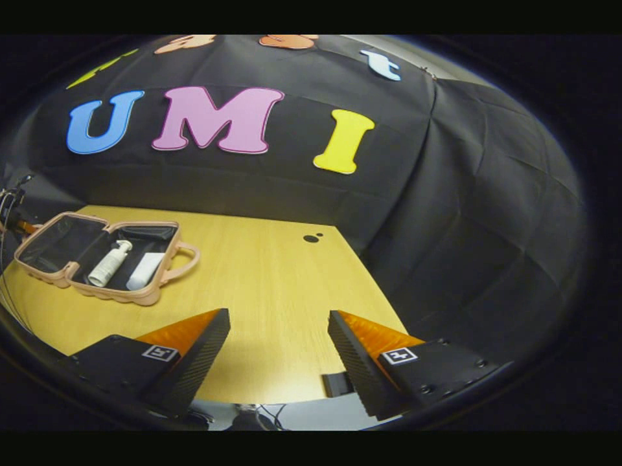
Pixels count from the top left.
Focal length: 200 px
Give me the range from the camera to the surface at [278, 388]. Answer: 7.6 inches
How far does the camera sit from the surface at [387, 360]? Answer: 2.6 inches
So how far is the surface at [278, 388] from the surface at [387, 360]? Answer: 9.6 inches
Need depth of the surface at [151, 336] from the camera. Answer: 2.6 inches
